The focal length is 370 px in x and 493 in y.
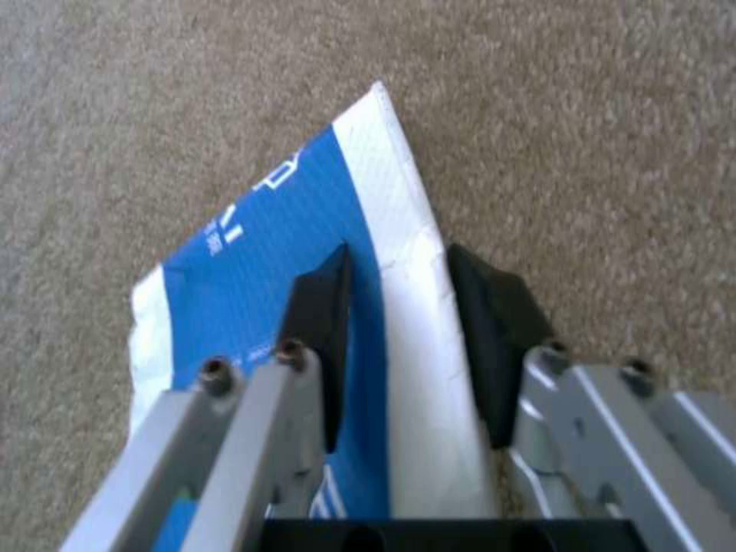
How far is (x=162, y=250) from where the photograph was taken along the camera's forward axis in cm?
15.1

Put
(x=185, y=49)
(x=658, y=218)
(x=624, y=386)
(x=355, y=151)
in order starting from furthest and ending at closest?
(x=185, y=49), (x=355, y=151), (x=658, y=218), (x=624, y=386)

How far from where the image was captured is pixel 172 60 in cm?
17.3

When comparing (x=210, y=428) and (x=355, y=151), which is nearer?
(x=210, y=428)

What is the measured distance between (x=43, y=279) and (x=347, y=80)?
154mm

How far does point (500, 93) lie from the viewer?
0.403 feet

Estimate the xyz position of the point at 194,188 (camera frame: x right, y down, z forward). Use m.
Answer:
(-0.072, -0.027, 0.153)

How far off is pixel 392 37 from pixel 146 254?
0.119 m

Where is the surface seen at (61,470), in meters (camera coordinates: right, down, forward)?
(-0.119, 0.057, 0.143)

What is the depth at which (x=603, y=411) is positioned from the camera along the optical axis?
0.200ft

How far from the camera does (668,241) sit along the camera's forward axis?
100mm

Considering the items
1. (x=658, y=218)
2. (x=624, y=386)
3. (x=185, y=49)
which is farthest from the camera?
(x=185, y=49)

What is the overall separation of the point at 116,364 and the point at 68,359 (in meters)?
0.027

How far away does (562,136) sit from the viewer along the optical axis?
4.49 inches

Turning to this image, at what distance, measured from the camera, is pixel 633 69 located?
0.112 meters

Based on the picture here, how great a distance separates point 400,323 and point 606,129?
7.6cm

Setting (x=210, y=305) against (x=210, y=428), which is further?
(x=210, y=305)

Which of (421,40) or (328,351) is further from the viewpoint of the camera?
(421,40)

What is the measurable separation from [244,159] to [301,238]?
0.041m

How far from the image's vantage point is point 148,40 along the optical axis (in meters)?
0.182

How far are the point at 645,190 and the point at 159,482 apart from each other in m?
0.127

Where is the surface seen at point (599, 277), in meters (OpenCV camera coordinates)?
(0.064, 0.000, 0.103)

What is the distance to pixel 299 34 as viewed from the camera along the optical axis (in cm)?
15.3
